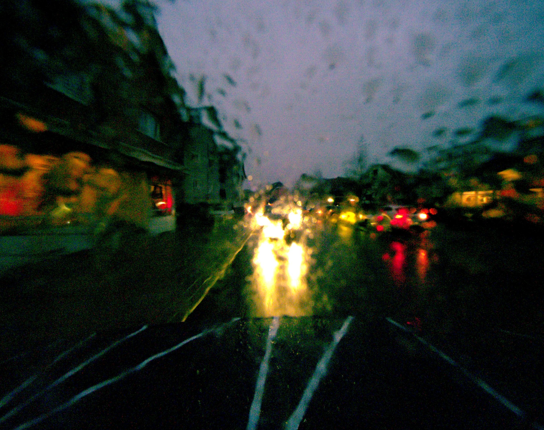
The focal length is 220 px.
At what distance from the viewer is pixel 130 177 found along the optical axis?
9.80m

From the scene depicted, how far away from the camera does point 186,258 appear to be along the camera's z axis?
6971 mm

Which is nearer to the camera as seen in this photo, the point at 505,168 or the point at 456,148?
the point at 505,168

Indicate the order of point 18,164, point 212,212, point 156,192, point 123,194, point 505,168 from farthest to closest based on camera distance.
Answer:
point 505,168, point 212,212, point 156,192, point 123,194, point 18,164

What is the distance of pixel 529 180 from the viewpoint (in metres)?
20.9

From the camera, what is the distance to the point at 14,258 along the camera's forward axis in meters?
5.32

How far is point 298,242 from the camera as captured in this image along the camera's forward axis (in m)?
9.93

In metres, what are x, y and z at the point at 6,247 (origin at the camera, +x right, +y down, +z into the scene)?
(-6.06, 0.73, 5.17)

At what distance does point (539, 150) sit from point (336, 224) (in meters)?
21.1

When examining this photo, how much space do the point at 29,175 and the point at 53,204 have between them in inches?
36.1

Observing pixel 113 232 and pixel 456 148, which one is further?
pixel 456 148

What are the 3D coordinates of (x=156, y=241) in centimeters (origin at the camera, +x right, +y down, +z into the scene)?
(-511, 116, 980)

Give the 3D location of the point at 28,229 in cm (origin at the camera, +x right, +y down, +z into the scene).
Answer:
(-611, 36, 565)

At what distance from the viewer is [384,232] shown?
1245cm

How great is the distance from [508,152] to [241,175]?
3310cm

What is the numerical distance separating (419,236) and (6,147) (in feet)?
47.4

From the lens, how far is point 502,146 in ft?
79.5

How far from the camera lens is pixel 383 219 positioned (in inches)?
462

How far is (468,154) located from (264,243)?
101 feet

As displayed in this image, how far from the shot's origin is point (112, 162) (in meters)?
7.22

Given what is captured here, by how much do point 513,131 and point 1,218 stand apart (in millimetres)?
38066

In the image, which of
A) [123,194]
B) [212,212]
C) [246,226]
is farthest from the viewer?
[212,212]

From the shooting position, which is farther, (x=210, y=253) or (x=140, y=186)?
(x=140, y=186)
